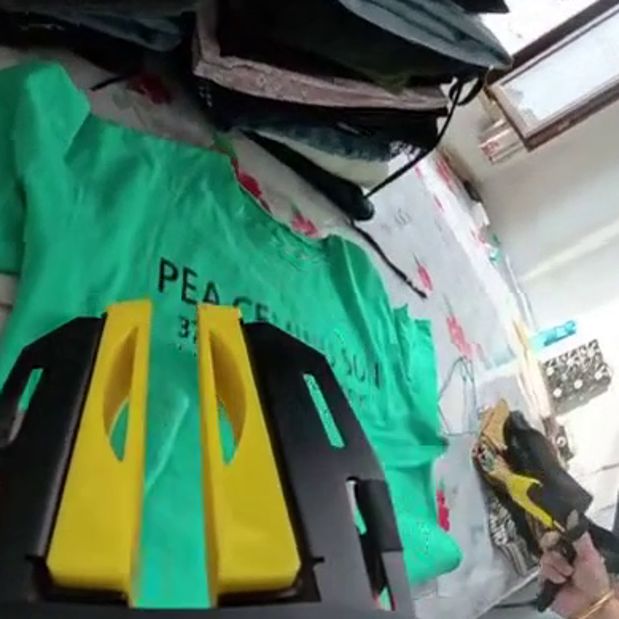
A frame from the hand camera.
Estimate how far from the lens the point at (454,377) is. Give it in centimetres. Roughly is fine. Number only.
98

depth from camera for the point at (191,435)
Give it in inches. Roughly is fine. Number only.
14

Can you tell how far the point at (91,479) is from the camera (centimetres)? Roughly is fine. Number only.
7

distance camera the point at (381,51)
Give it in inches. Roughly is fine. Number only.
19

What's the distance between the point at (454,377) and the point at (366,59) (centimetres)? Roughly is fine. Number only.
69

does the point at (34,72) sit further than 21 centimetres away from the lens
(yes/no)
yes

